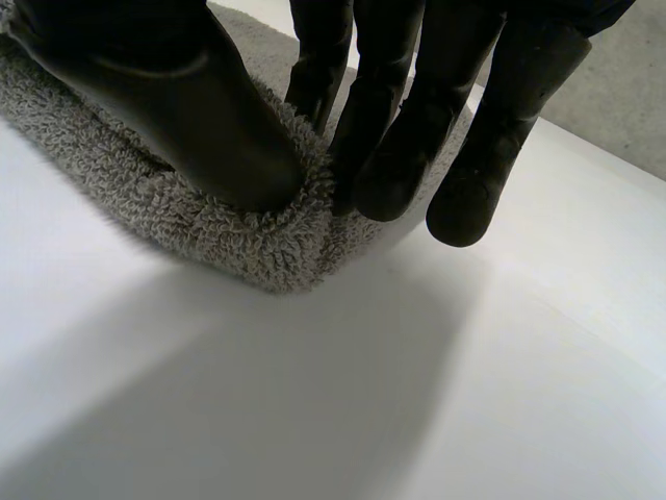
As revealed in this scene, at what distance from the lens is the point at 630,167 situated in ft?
1.859

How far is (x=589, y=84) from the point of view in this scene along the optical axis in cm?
58.2

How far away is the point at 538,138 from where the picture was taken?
21.05 inches

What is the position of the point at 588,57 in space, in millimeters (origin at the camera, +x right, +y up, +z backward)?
(365, 266, -572)

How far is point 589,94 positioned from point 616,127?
61mm

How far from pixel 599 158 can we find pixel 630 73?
0.134 meters

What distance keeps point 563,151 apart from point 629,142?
0.151 metres

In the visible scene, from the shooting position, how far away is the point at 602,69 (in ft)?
1.864

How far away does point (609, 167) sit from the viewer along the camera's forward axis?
52.1 centimetres

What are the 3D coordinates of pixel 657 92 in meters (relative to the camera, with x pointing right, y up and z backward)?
(0.440, 0.207, -0.546)

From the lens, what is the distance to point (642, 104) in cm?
55.8

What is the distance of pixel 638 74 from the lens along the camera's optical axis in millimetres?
549

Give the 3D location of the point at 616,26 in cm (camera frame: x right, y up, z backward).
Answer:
(38.5, 29.5, -54.4)

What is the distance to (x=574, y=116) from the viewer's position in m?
0.604

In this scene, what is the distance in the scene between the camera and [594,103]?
58.6cm
